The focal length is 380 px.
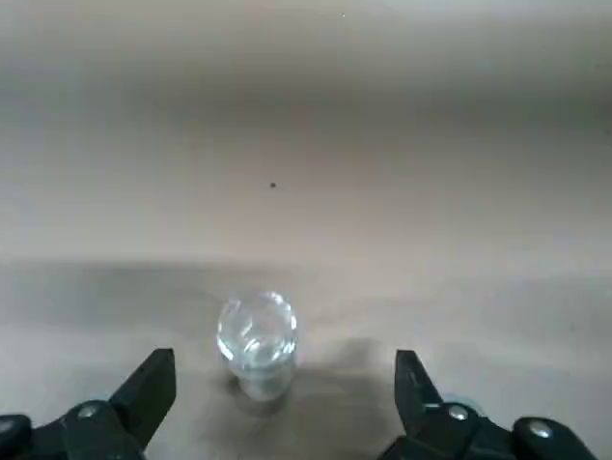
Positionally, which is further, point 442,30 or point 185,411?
point 442,30

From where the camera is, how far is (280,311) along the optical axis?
184 mm

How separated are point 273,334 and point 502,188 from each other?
15.8 centimetres

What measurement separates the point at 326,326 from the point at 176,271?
83mm

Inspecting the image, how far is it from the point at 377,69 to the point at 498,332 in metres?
0.20

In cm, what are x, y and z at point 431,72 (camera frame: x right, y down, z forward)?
(9.0, -11.3, 27.0)

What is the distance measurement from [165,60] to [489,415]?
11.82 inches

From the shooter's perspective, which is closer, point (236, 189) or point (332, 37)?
point (236, 189)

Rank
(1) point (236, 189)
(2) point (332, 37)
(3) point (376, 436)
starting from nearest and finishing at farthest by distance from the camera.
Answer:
(3) point (376, 436)
(1) point (236, 189)
(2) point (332, 37)

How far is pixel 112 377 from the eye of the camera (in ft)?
0.56

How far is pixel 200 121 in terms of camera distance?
9.73 inches

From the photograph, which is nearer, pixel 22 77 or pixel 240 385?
pixel 240 385

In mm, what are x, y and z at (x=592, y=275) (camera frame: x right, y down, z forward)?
(151, 24, 195)

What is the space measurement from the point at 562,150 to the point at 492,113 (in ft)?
0.16

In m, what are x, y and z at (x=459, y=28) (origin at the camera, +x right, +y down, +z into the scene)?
(0.122, -0.159, 0.295)

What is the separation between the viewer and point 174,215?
213 millimetres

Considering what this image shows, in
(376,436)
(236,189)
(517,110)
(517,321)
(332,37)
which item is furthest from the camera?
(332,37)

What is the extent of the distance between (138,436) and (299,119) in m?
0.20

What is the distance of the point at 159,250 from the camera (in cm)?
20.2

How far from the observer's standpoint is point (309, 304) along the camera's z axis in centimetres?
18.8

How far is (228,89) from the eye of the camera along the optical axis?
0.26m

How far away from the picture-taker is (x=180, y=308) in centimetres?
18.7

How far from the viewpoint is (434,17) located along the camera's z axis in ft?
0.99
